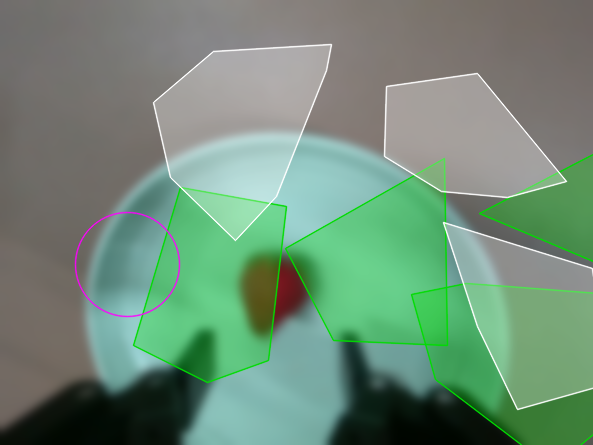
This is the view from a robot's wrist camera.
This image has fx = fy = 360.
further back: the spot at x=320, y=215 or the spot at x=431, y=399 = the spot at x=320, y=215
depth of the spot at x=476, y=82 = 0.153 metres
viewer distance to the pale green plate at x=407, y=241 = 0.166 metres
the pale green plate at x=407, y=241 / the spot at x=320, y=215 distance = 0.043 metres
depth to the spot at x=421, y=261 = 0.167 metres
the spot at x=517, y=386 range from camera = 0.183 metres
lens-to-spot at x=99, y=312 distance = 0.182 metres
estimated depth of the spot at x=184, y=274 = 0.190 metres
